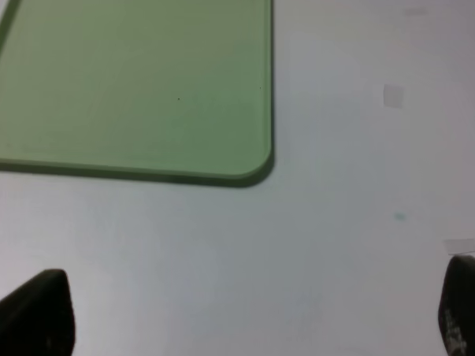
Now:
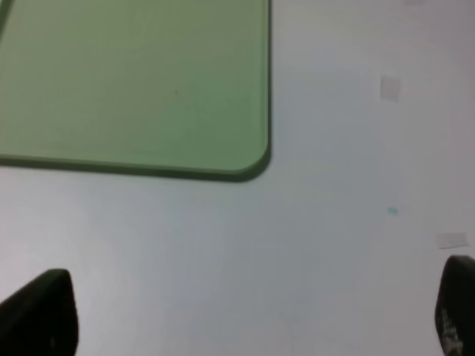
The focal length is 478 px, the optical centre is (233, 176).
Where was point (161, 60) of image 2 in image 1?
[165, 68]
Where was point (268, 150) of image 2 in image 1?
[271, 155]
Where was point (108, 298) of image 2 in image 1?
[109, 303]
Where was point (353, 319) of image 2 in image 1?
[361, 325]
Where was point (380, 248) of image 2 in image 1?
[387, 253]
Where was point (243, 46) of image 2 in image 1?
[246, 56]
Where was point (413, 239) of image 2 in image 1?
[421, 245]
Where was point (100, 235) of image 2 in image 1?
[101, 239]
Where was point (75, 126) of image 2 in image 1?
[78, 131]
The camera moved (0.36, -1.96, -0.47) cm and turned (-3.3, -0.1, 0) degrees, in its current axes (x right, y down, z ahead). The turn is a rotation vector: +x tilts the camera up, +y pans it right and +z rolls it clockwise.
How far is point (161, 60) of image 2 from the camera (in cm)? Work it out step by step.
In image 1: (165, 68)
Lens distortion: small
With the camera's turn undone = (165, 68) rotated by (3.3, 0.1, 0) degrees = (165, 39)
Disparity in y = 39 - 60 = -21 px
Pixels from centre = 39 - 176 = -137 px
Depth = (focal length × move down - pixels from centre × move ahead) / disparity = (478 × (-1.96) - (-137) × (-0.47)) / (-21) = (-936.88 - 64.39) / (-21) = -1001.27 / (-21) = 47.7 cm
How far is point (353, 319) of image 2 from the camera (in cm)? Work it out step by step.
In image 1: (361, 325)
Lens distortion: small
With the camera's turn undone = (361, 325) rotated by (3.3, 0.1, 0) degrees = (360, 295)
Disparity in y = 295 - 319 = -24 px
Pixels from centre = 295 - 176 = 119 px
Depth = (focal length × move down - pixels from centre × move ahead) / disparity = (478 × (-1.96) - 119 × (-0.47)) / (-24) = (-936.88 - (-55.93)) / (-24) = -880.95 / (-24) = 36.7 cm
